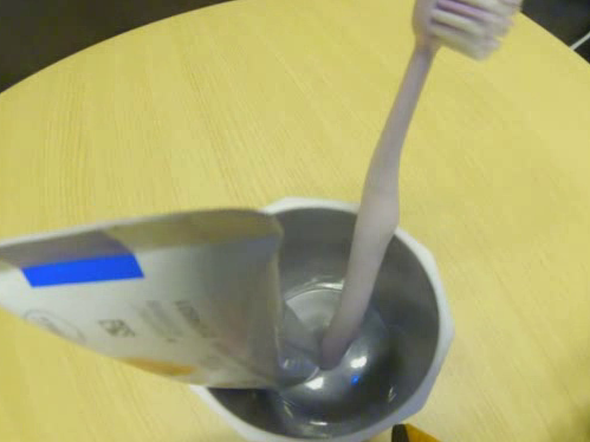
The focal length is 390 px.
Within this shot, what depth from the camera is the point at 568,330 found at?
0.757ft

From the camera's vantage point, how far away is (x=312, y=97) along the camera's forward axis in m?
0.357

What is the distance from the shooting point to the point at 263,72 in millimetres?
381

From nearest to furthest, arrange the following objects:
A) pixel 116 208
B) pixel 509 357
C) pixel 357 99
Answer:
pixel 509 357
pixel 116 208
pixel 357 99

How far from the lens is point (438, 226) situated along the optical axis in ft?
0.919

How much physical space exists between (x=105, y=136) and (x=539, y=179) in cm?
42.7

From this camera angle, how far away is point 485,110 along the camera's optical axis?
355 mm

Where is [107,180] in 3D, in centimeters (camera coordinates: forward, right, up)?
(31.2, -17.0, 4.7)

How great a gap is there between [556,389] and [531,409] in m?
0.029

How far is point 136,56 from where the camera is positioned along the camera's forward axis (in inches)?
16.48

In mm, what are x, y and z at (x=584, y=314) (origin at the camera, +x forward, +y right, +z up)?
(236, 238, -80)

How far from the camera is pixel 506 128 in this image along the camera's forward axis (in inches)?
13.48

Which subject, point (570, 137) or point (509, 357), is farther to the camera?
point (570, 137)

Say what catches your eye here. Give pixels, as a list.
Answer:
- white cup [361,320]
- toothbrush [386,177]
- toothpaste [135,288]

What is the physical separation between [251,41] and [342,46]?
0.109 metres

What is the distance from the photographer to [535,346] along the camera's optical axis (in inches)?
8.90

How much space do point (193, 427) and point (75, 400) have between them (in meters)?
0.098

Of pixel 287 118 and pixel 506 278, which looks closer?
pixel 506 278
